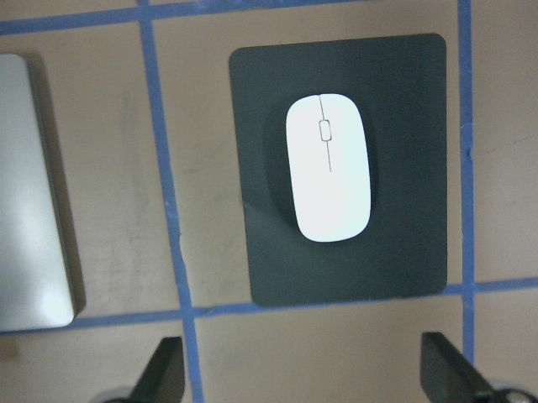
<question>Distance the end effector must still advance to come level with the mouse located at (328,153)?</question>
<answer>13.2 centimeters</answer>
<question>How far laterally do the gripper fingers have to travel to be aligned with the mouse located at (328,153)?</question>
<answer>Right: 2.9 centimeters</answer>
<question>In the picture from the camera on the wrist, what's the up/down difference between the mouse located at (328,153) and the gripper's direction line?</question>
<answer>Up: 7.9 centimeters</answer>
